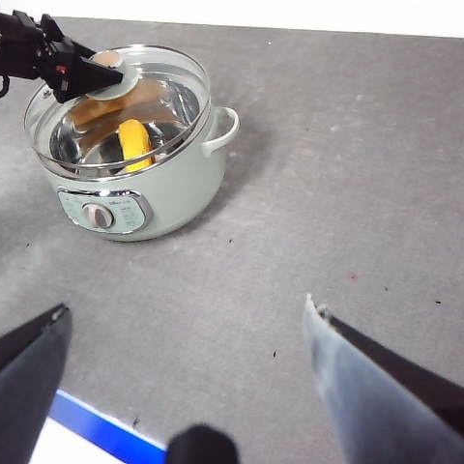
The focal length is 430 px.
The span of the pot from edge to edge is 0.217 m.
